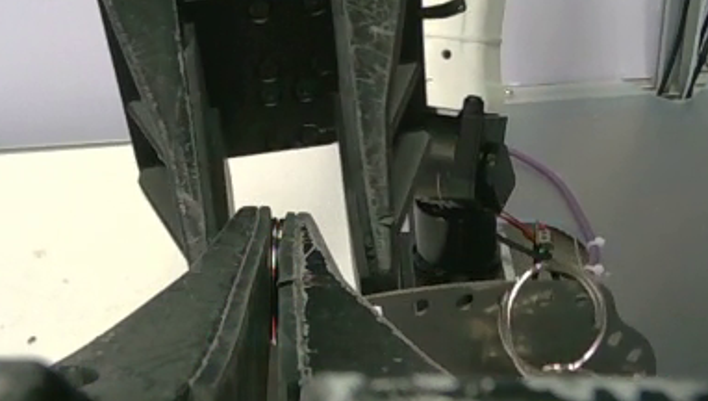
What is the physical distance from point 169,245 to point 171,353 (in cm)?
64.3

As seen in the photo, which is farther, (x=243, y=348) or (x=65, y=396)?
(x=243, y=348)

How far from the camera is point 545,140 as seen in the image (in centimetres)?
80.3

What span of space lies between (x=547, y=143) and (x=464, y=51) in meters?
0.286

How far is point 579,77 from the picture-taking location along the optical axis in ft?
2.918

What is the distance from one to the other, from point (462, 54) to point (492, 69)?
0.027 meters

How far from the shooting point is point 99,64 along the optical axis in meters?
0.888

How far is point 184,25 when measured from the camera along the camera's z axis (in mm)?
185

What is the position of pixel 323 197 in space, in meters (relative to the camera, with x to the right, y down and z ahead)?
(-0.029, -0.004, 0.745)

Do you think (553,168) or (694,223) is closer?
(694,223)

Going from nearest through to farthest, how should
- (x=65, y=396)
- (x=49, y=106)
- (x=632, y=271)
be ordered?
(x=65, y=396) < (x=632, y=271) < (x=49, y=106)

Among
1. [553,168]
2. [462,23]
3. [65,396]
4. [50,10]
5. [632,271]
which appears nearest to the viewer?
[65,396]

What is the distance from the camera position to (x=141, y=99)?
0.188 m

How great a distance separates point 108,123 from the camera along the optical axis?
3.048 ft

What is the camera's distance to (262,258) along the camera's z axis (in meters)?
0.123

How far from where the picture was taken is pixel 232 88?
8.77 inches

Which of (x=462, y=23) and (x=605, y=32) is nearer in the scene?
(x=462, y=23)

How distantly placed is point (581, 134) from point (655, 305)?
246 millimetres

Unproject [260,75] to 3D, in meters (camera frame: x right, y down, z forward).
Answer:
(-0.026, -0.035, 0.222)

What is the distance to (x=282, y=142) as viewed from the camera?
234 millimetres

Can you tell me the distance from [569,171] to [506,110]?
13.1cm

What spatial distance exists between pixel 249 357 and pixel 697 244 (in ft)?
2.058

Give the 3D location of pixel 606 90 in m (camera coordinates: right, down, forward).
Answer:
(0.273, -0.121, 0.879)
